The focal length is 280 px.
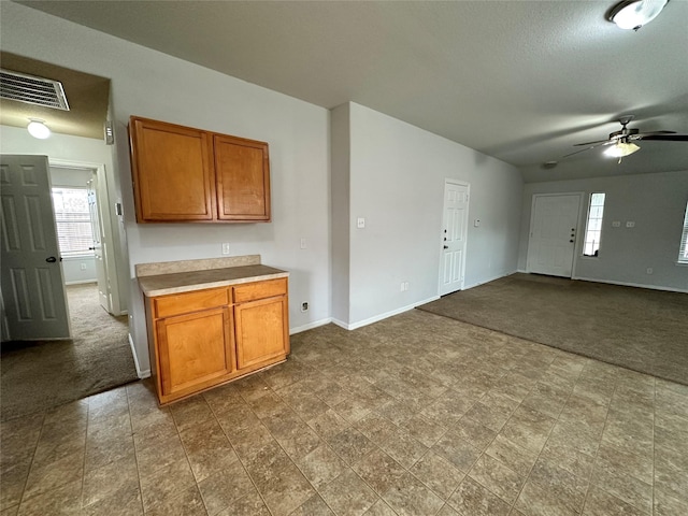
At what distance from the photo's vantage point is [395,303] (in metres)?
3.95

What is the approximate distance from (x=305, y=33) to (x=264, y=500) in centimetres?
286

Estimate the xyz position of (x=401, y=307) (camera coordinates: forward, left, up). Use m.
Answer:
(4.06, -0.84, -0.73)

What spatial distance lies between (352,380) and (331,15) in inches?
106

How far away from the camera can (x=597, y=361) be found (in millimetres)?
2703

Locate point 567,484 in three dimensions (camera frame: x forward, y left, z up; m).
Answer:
(1.45, -1.17, -1.19)

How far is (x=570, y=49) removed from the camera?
6.93 ft

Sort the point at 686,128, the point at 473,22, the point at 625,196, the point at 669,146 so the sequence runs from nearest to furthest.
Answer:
the point at 473,22 → the point at 686,128 → the point at 669,146 → the point at 625,196

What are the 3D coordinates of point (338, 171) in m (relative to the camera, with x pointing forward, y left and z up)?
(3.30, 0.07, 1.03)

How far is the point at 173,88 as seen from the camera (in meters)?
2.30

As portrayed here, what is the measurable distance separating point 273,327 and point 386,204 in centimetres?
209

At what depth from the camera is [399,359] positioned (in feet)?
8.95

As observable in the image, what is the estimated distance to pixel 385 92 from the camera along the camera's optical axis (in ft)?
9.37

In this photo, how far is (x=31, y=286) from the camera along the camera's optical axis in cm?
314

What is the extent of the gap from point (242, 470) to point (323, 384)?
892mm

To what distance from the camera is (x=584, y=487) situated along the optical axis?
1.43 meters

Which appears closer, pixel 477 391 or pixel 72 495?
pixel 72 495

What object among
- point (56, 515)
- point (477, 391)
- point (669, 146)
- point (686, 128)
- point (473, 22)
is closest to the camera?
point (56, 515)

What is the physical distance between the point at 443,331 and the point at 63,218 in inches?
297

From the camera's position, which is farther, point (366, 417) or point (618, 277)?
point (618, 277)

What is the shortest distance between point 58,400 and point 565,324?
5.34 meters

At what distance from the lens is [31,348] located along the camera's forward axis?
2.96m

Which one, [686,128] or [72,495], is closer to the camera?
[72,495]
